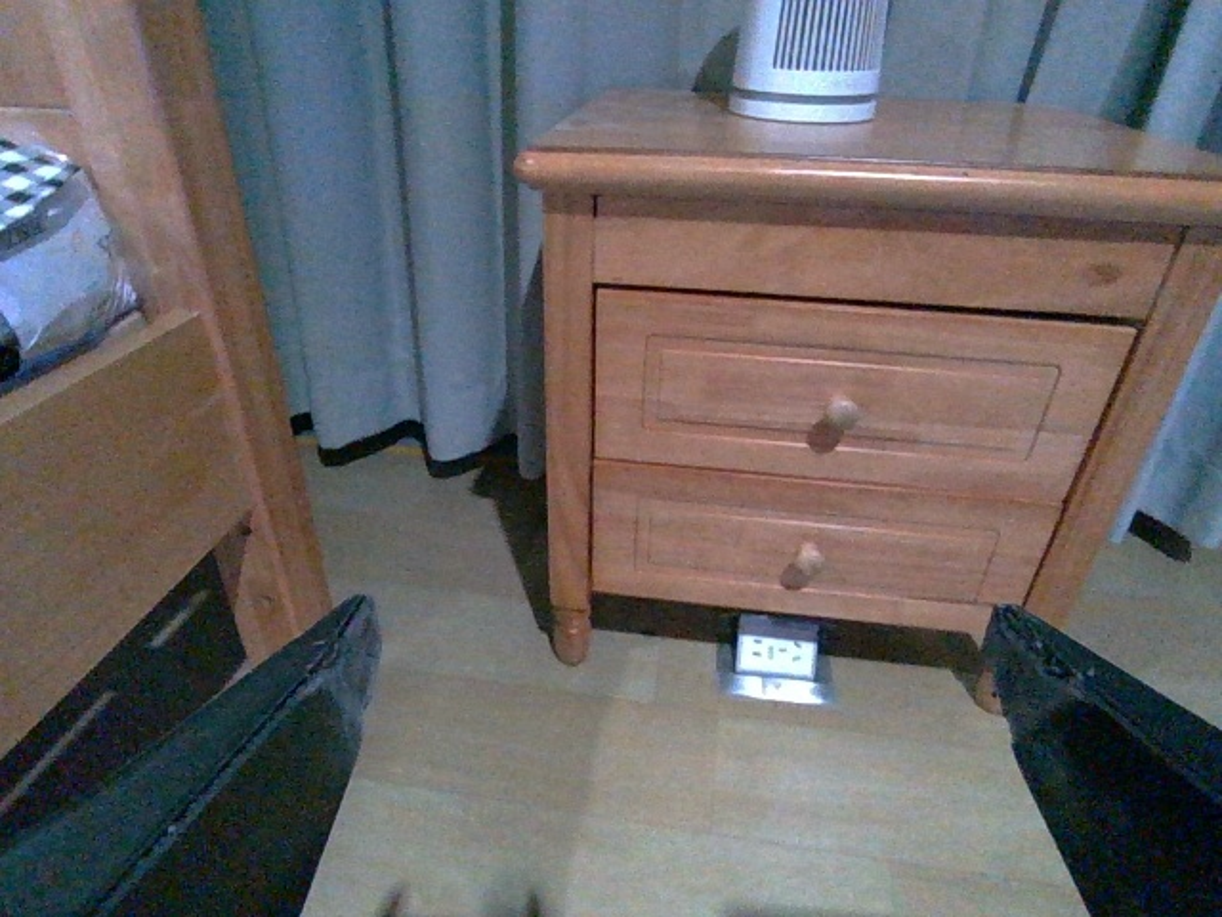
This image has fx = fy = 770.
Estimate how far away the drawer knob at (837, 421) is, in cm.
55.9
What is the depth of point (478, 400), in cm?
92.2
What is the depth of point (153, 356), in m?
0.463
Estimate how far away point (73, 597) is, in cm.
42.1
